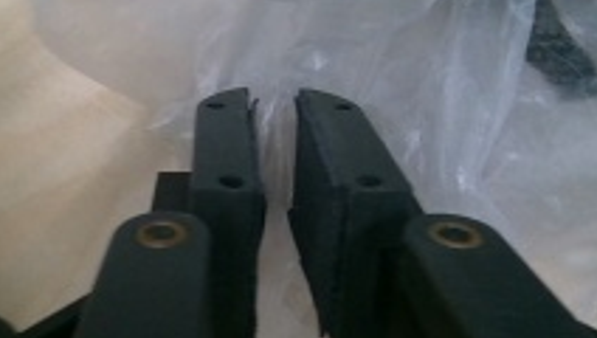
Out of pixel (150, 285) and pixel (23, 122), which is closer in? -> Pixel (150, 285)
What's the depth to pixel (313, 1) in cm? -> 10.9 centimetres
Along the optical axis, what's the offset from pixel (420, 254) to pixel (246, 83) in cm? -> 3.6 centimetres
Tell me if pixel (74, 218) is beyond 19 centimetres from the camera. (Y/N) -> N
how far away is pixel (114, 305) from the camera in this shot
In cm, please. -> 6.1 centimetres
